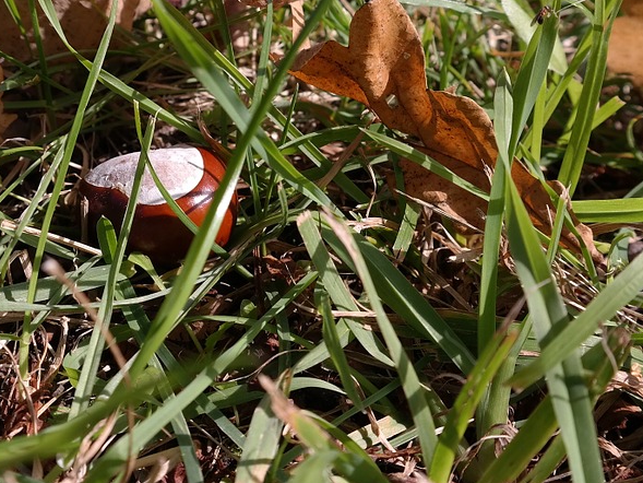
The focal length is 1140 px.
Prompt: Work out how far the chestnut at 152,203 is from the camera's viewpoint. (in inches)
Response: Approx. 9.0 inches.

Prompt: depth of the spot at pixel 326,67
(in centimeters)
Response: Approx. 23.7 centimeters.

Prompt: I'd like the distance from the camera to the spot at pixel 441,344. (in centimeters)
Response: Approx. 22.3 centimeters.

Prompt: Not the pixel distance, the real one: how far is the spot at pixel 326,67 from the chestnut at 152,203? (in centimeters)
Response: Approx. 4.6 centimeters.

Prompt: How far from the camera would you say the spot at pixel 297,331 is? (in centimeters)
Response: Approx. 23.5 centimeters.

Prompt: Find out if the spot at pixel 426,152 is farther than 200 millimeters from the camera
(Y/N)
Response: Y.

